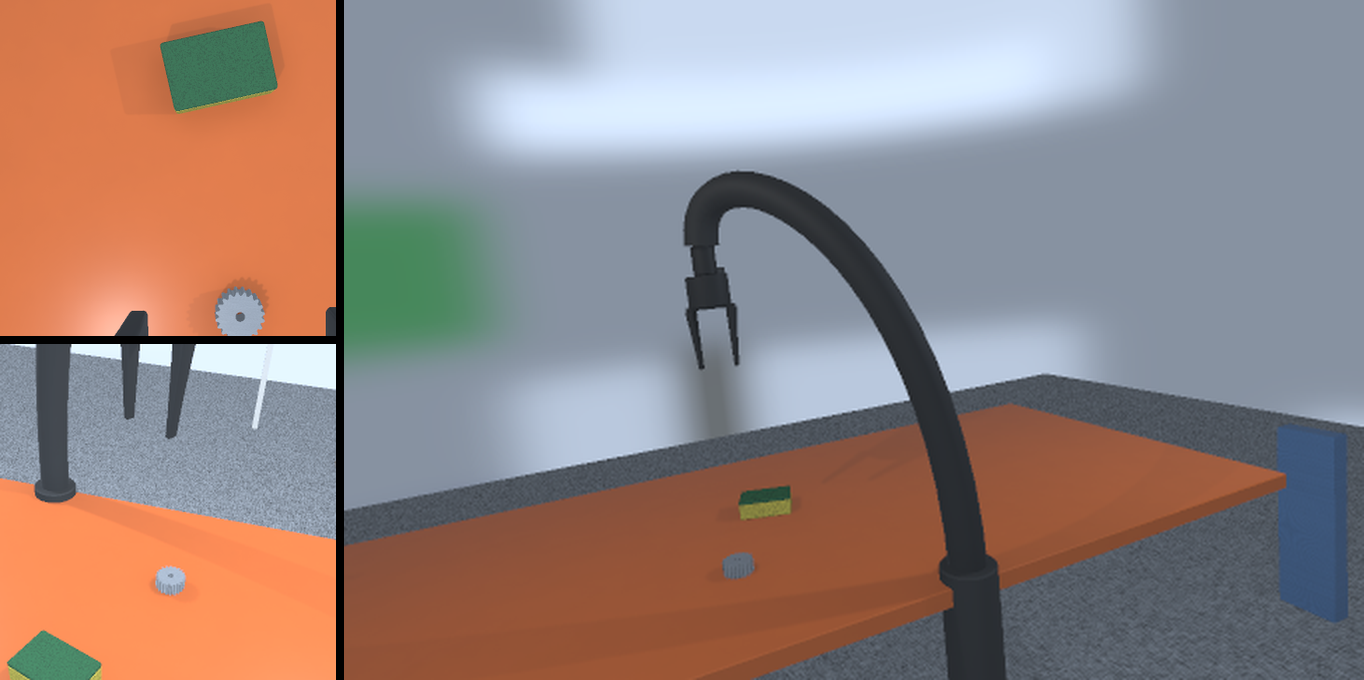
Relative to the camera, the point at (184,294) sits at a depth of 49 centimeters.
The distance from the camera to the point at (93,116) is 49 centimeters.
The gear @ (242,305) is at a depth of 46 centimeters.
